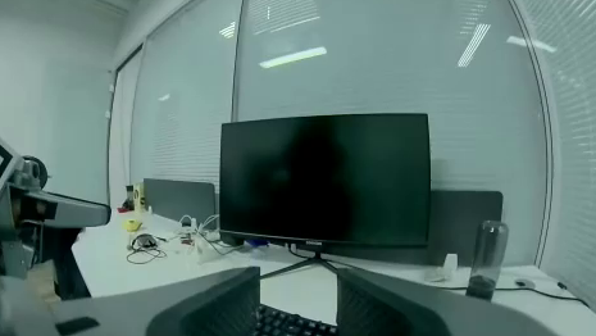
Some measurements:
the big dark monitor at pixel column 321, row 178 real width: 337 mm.
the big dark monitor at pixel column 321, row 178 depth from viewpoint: 510 mm.
